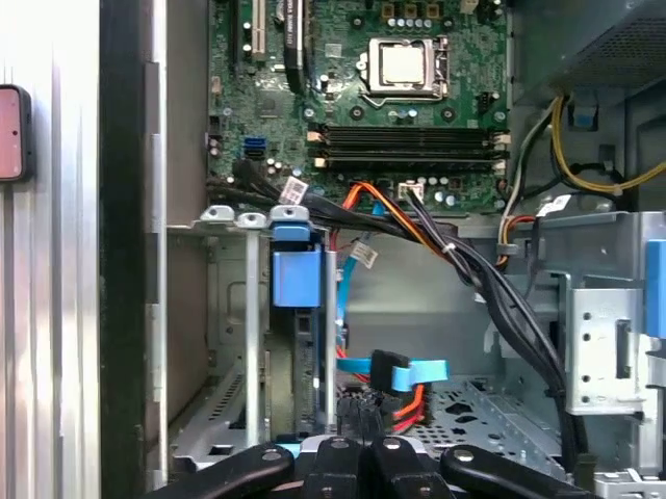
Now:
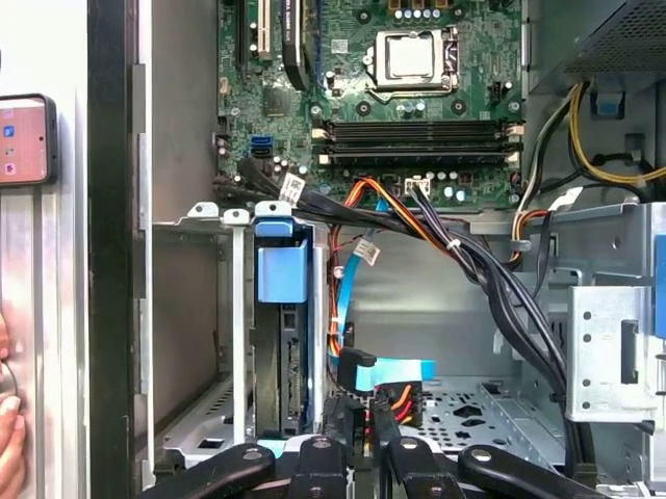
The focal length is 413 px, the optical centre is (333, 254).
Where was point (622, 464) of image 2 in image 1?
[613, 452]
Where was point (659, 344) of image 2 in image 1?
[648, 342]
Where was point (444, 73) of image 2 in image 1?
[435, 81]
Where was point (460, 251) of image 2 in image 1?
[455, 254]
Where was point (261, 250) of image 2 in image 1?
[277, 254]
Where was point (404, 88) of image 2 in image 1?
[396, 95]
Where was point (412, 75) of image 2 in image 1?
[404, 82]
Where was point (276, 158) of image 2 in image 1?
[270, 160]
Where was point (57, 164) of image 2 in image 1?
[32, 161]
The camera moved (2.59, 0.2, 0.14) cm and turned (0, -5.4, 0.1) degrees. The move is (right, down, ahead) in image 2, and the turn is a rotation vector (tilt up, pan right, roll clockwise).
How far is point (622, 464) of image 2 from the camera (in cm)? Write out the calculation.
In image 1: (613, 452)
Lens distortion: small
With the camera's turn undone = (613, 452) rotated by (0, 5.4, -0.1) degrees = (674, 466)
Parallax in x = 674 - 622 = 52 px
Pixels from centre = 674 - 333 = 341 px
Depth = (focal length × move right - pixels from centre × move ahead) / parallax = (413 × 2.59 - 341 × 0.14) / 52 = (1069.67 - 47.74) / 52 = 1021.93 / 52 = 19.7 cm
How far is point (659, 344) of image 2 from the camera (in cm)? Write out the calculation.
In image 1: (648, 342)
Lens distortion: small
With the camera's turn undone = (648, 342) rotated by (0, 5.4, -0.1) degrees = (715, 349)
Parallax in x = 715 - 659 = 56 px
Pixels from centre = 715 - 333 = 382 px
Depth = (focal length × move right - pixels from centre × move ahead) / parallax = (413 × 2.59 - 382 × 0.14) / 56 = (1069.67 - 53.48) / 56 = 1016.19 / 56 = 18.1 cm
